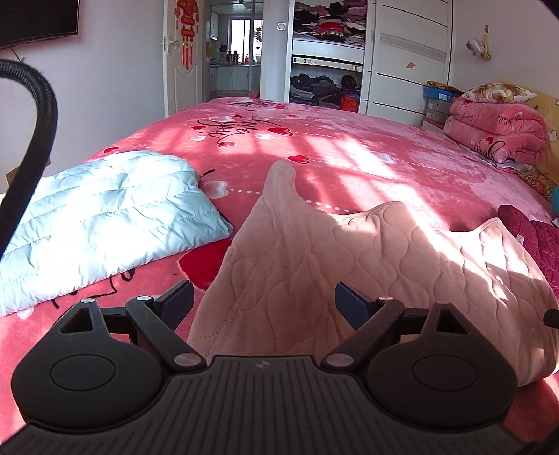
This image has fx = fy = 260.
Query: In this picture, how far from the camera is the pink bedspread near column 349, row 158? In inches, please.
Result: Roughly 23.7 inches
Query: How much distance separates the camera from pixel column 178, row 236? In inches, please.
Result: Roughly 10.9 inches
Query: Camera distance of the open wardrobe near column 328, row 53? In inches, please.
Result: Roughly 77.6 inches
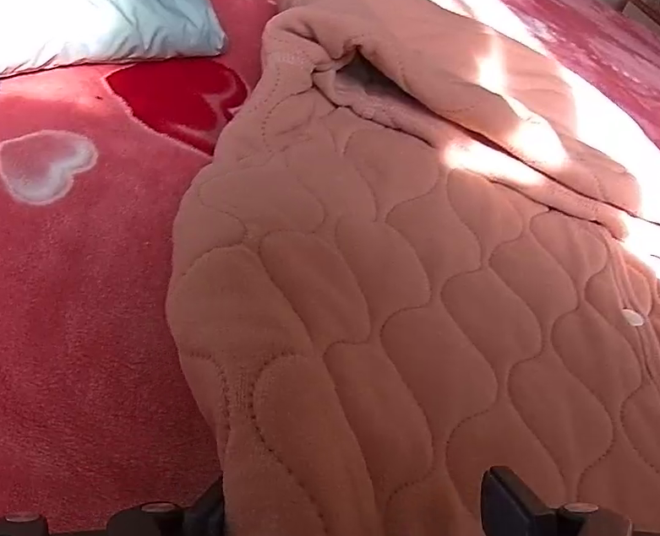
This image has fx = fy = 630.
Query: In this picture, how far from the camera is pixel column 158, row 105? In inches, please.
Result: Roughly 11.5 inches
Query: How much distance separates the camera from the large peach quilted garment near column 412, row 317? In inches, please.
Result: Roughly 8.9 inches
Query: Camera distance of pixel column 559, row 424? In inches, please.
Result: Roughly 8.4 inches
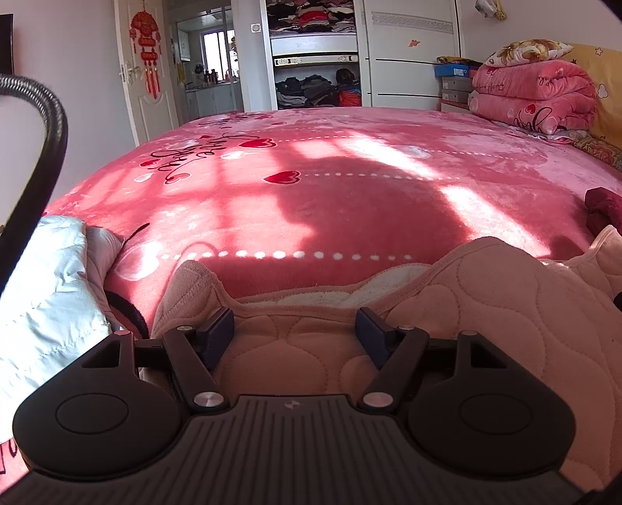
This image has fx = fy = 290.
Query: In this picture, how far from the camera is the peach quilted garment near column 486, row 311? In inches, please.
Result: Roughly 4.5 inches
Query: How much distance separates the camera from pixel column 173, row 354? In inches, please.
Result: Roughly 3.1 inches
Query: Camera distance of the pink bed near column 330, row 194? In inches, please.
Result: Roughly 13.3 inches
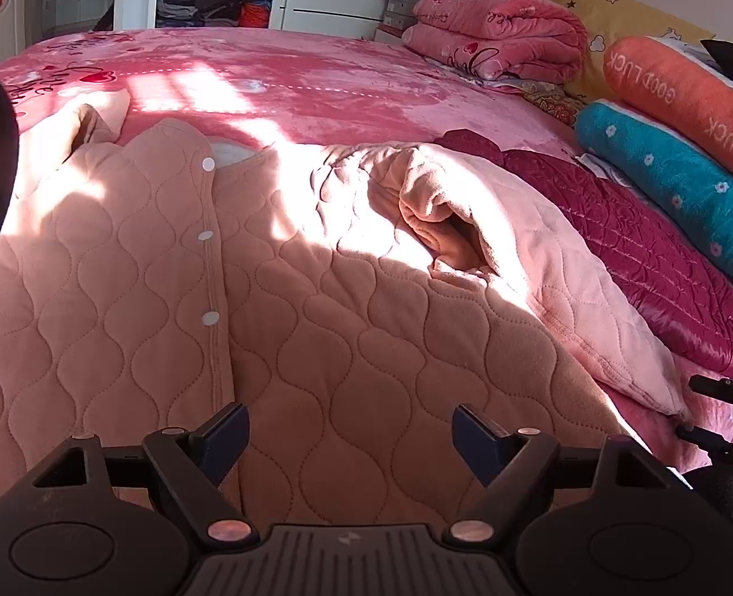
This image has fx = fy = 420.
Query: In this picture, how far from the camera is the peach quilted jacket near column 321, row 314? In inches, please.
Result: Roughly 10.7 inches
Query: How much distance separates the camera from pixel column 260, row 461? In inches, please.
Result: Roughly 7.3 inches
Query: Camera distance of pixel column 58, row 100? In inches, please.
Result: Roughly 19.0 inches
